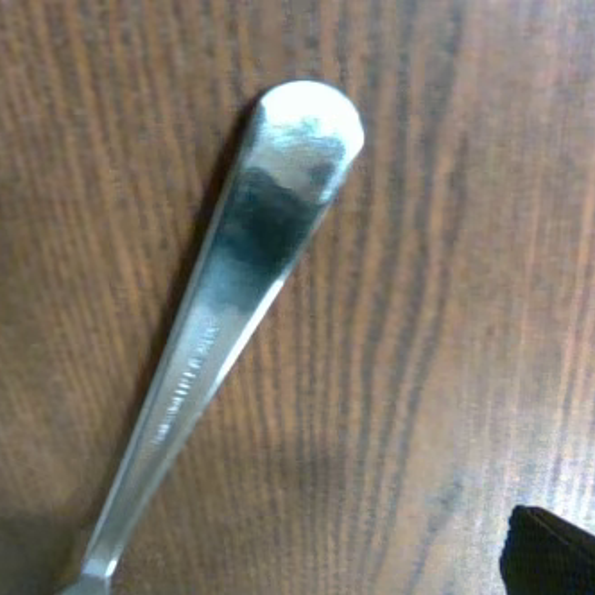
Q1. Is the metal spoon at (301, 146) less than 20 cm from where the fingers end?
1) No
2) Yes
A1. 2)

